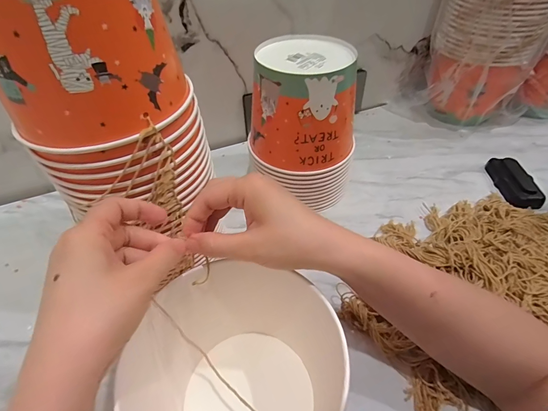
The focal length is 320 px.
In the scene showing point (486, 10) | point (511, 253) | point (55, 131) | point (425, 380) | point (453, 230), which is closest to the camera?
point (55, 131)

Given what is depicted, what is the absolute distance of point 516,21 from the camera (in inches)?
19.69

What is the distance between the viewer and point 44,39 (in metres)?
0.208

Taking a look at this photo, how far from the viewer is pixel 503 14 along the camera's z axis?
498mm

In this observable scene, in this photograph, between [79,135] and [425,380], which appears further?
[425,380]

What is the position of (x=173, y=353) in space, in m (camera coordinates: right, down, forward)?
(-0.095, 0.141, 0.305)

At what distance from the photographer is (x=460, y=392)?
324 mm

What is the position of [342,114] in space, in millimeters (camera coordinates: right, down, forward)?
(88, -117, 413)

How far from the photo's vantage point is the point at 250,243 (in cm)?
24.6

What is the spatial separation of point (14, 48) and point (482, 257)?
47.3 cm

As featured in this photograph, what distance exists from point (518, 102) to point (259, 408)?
28.22 inches

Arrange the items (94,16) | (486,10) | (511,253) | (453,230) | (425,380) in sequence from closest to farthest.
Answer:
1. (94,16)
2. (425,380)
3. (511,253)
4. (453,230)
5. (486,10)

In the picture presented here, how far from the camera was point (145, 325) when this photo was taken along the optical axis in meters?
0.260

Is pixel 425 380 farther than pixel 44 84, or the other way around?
pixel 425 380

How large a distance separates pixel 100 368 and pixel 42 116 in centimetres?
18.6

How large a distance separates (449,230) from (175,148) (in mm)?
384

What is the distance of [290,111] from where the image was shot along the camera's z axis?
0.397 meters

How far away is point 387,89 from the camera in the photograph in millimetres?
700

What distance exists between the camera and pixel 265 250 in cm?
24.3

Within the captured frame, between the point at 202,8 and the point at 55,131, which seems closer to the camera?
the point at 55,131

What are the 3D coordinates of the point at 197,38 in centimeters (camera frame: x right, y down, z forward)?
(-11.8, -25.7, 49.3)

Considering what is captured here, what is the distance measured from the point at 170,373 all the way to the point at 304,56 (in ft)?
1.310

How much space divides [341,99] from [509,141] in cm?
43.2
